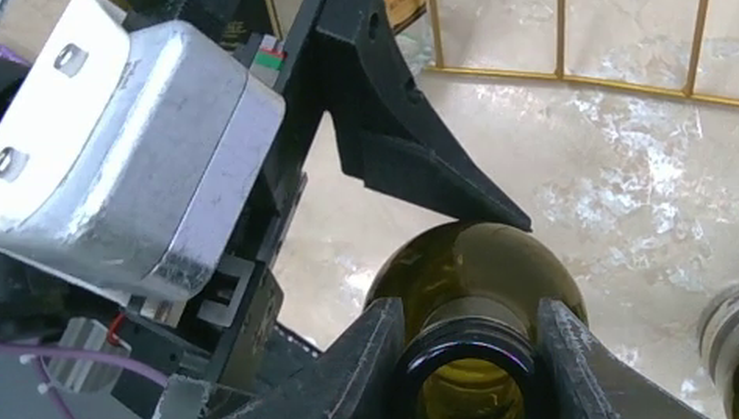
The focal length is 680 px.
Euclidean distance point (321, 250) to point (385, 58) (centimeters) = 33.7
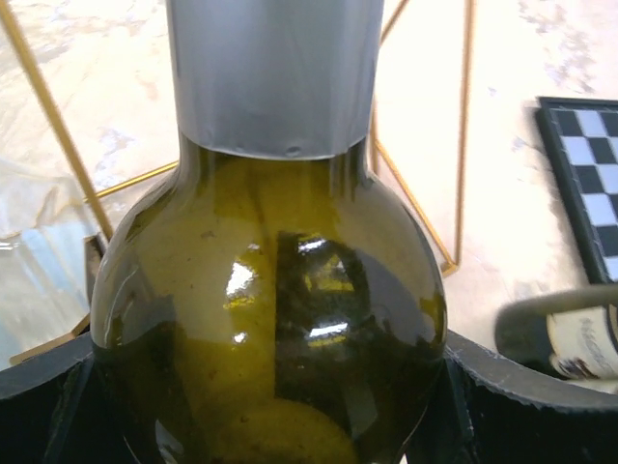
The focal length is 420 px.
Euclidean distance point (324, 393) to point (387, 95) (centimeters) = 42.4
